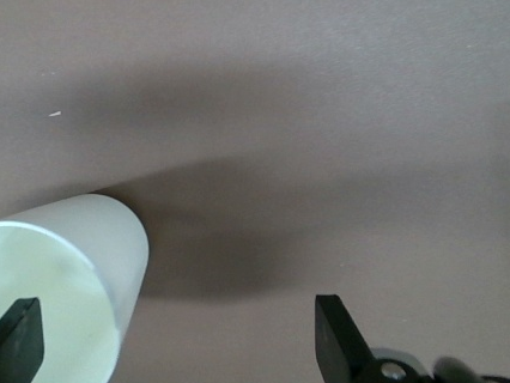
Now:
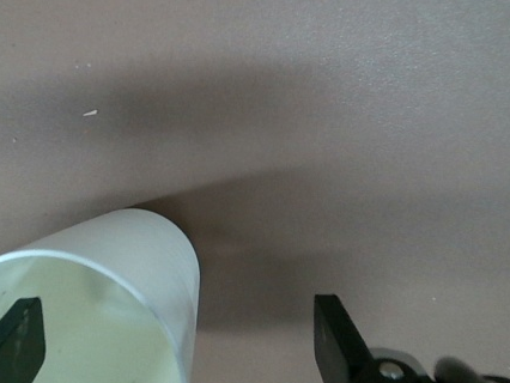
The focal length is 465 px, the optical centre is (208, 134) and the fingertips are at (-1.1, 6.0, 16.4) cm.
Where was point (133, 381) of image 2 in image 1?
[89, 334]
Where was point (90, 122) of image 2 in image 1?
[55, 121]
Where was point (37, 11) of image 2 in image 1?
[8, 27]
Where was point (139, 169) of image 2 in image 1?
[99, 160]
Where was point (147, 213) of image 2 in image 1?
[106, 197]
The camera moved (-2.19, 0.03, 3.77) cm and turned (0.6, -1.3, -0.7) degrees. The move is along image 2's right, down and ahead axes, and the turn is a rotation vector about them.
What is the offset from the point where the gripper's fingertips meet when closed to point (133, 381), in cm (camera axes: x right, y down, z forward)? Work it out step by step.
Same point in image 1: (89, 334)
Lens distortion: small
Corrected for the turn = (89, 334) rotated by (-0.6, 1.3, 0.7) degrees = (97, 337)
Disparity in y = 337 - 381 = -44 px
Pixels from centre = 337 - 134 = 203 px
Depth = (focal length × move down - pixels from centre × move ahead) / disparity = (465 × 0.03 - 203 × 3.77) / (-44) = (13.95 - 765.31) / (-44) = -751.36 / (-44) = 17.1 cm
Right of the camera = (x - centre x) × depth / focal length = (133 - 208) × 17.1 / 465 = -2.8 cm
Down from the camera = (y - centre y) × depth / focal length = (381 - 134) × 17.1 / 465 = 9.1 cm
Offset = (right, down, depth) - fingertips = (-2.8, 9.1, 17.1) - (-1.1, 6.0, 16.4) = (-1.7, 3.1, 0.7) cm
Between the fingers? no
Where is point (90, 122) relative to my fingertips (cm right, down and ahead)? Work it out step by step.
Same point in image 1: (55, 121)
Lens distortion: small
Corrected for the turn = (55, 121) rotated by (-0.6, 1.3, 0.7) degrees = (67, 124)
Disparity in x = 67 - 90 = -23 px
Pixels from centre = 67 - 208 = -141 px
Depth = (focal length × move right - pixels from centre × move ahead) / disparity = (465 × (-2.19) - (-141) × 3.77) / (-23) = (-1018.35 - (-531.57)) / (-23) = -486.78 / (-23) = 21.2 cm
Right of the camera = (x - centre x) × depth / focal length = (90 - 208) × 21.2 / 465 = -5.4 cm
Down from the camera = (y - centre y) × depth / focal length = (122 - 134) × 21.2 / 465 = -0.5 cm
Offset = (right, down, depth) - fingertips = (-5.4, -0.5, 21.2) - (-1.1, 6.0, 16.4) = (-4.3, -6.5, 4.8) cm
Between the fingers? no
